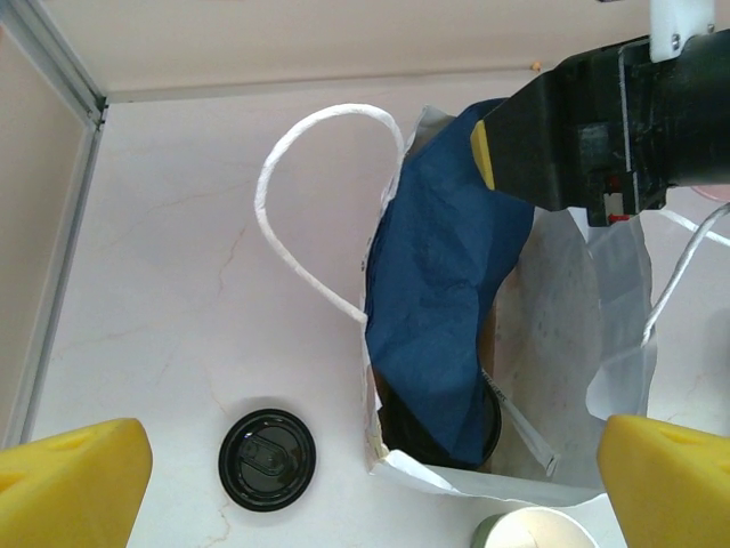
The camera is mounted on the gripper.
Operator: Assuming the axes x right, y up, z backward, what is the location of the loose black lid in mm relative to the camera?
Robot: -94, -179, -429
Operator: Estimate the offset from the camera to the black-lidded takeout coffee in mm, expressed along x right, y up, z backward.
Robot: 93, -110, -330
